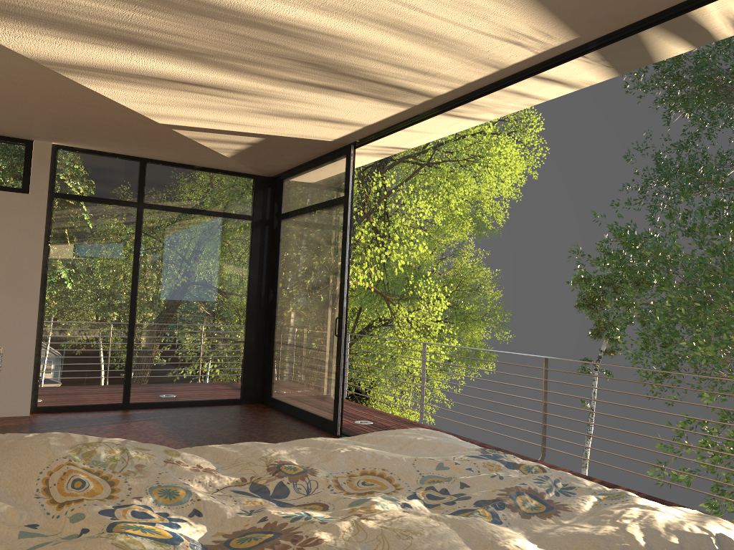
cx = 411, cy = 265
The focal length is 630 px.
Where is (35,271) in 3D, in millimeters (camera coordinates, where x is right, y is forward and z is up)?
(-3382, 5701, -50)

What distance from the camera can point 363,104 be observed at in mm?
4115

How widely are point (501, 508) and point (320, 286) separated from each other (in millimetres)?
4320

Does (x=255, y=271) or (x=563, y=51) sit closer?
(x=563, y=51)

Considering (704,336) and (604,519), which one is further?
(704,336)

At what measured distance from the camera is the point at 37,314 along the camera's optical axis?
18.7ft

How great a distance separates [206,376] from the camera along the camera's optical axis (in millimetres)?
6580

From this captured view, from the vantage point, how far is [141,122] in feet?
13.8

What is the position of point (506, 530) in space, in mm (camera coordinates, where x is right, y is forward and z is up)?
(212, 1415, -592)

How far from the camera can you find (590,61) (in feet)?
11.8

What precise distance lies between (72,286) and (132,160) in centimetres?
134

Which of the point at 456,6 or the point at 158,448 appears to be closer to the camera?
the point at 158,448

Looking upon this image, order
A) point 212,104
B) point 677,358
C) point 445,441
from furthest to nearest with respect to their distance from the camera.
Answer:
point 677,358
point 212,104
point 445,441

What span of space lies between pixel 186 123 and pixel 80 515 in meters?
3.38

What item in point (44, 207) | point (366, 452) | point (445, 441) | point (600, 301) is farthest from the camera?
point (600, 301)

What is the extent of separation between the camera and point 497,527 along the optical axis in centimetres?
140

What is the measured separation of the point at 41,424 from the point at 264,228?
9.27ft

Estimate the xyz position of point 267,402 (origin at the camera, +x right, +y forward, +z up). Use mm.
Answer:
(-1518, 6690, -1451)

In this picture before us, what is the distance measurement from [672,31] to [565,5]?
0.84 m

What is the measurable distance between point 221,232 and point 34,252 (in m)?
1.73

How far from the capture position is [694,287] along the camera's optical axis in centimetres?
972

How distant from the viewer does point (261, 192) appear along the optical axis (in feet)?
22.9

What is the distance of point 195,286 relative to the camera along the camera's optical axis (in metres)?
6.56
